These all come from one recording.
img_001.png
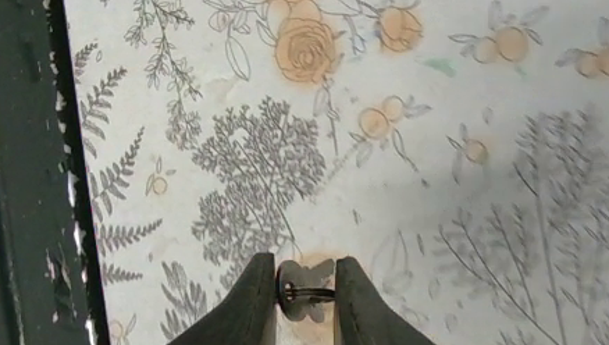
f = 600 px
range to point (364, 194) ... 249 mm
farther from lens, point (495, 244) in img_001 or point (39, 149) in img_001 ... point (39, 149) in img_001
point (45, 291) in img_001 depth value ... 294 mm
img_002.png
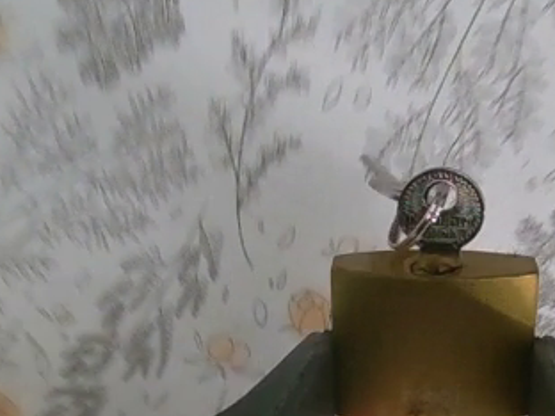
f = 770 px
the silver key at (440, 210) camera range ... 134 mm
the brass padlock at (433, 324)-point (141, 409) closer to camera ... the brass padlock at (433, 324)
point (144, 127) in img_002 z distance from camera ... 311 mm
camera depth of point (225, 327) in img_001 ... 95 mm
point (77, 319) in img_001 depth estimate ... 289 mm
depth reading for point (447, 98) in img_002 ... 274 mm
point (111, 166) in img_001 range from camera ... 283 mm
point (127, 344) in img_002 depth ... 316 mm
